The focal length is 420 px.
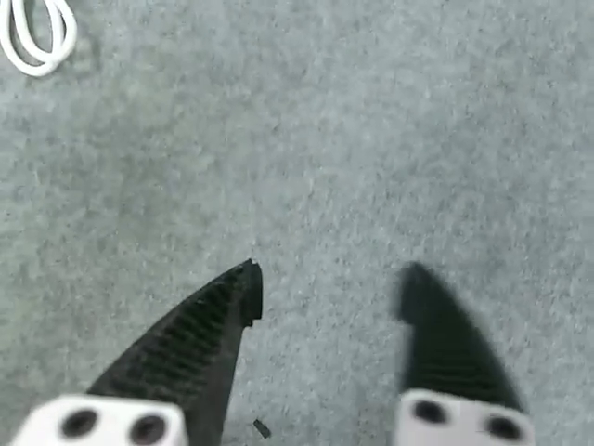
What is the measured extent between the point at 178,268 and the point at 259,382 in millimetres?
93

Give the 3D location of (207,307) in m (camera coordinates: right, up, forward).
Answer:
(-0.022, -0.023, 0.111)

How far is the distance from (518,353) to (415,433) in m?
0.279

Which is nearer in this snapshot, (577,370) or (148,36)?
(148,36)

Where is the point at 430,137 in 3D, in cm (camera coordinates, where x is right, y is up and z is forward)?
(9.6, 5.6, 29.4)

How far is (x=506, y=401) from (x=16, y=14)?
319 millimetres

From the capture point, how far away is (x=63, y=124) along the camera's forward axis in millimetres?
263

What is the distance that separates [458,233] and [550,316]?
0.306 ft

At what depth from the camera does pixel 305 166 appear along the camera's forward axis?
28.3 cm

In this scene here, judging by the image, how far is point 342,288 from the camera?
286 mm

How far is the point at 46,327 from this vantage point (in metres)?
0.263

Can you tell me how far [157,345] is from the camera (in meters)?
0.095

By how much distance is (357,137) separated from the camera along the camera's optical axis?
287 millimetres

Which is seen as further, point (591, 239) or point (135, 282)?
point (591, 239)

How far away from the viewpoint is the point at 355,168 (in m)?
0.287

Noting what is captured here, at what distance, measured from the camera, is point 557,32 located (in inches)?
12.06

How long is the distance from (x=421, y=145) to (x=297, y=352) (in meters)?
0.165

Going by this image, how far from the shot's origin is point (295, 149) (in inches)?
11.10

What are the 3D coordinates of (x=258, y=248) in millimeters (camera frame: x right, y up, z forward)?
(-22, -20, 279)

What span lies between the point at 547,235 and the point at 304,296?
0.181 meters

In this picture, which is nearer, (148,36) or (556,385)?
(148,36)
